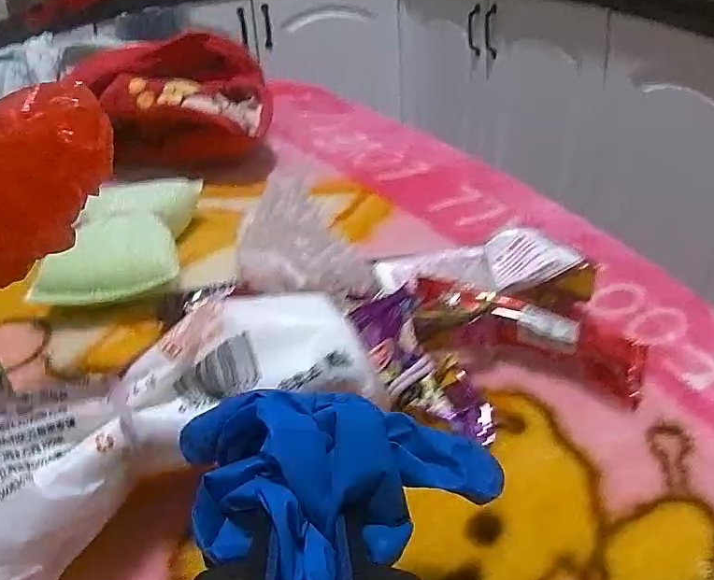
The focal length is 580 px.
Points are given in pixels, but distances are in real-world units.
How far apart, point to point, are point column 647, row 332 and point column 332, row 268?
approximately 6.7 inches
distance camera point column 60, row 326
approximately 11.3 inches
Guess how far point column 120, row 275 is from the lens.
approximately 11.2 inches
Find out if point column 512, row 446 is farther than 20 inches from the camera
(yes/no)
no
Estimate depth: point column 647, row 332.
approximately 10.7 inches
what depth is point column 599, row 344 at
approximately 9.3 inches
Say the depth of point column 332, row 268.
approximately 8.8 inches
Give me the range from the camera to point column 674, row 375.
approximately 9.6 inches
